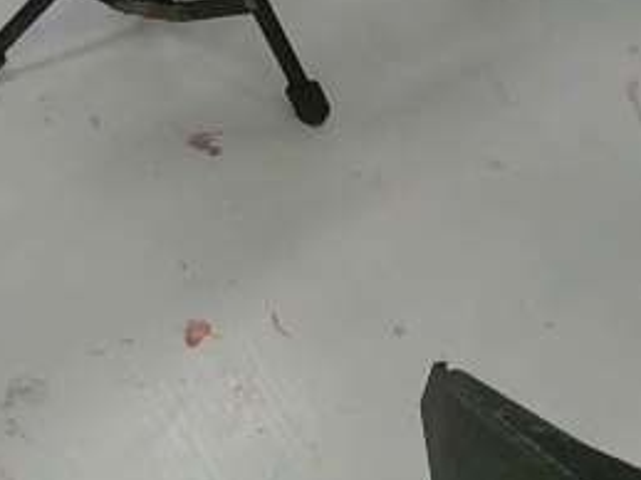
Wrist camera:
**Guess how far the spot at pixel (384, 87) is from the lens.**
478 millimeters.

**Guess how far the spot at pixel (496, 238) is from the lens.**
453 millimeters.

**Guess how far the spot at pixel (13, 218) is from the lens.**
386 millimeters.

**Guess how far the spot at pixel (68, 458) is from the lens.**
346 millimeters.

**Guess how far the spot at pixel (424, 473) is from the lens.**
386 millimeters.

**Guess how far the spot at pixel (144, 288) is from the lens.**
389 millimeters.

